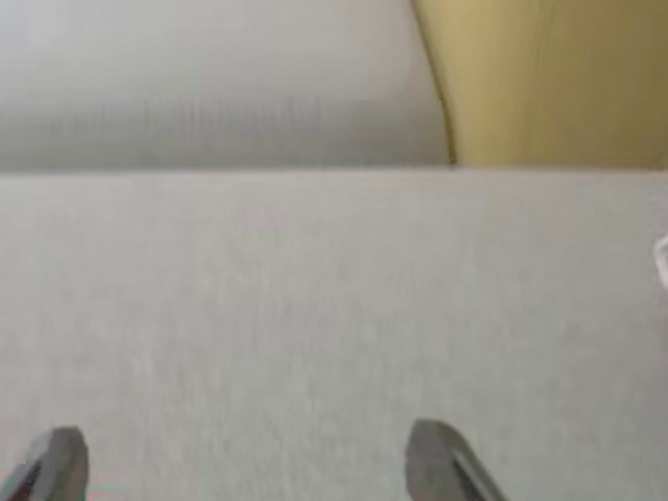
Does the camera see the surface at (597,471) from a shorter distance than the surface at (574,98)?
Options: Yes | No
Yes
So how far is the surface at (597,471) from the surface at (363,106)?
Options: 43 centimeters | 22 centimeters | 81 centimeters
43 centimeters
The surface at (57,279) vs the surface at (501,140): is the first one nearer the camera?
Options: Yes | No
Yes
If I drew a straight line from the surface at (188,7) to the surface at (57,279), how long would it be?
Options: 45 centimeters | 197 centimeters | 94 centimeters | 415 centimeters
45 centimeters
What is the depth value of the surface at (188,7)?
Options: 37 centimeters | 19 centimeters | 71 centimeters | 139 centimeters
71 centimeters
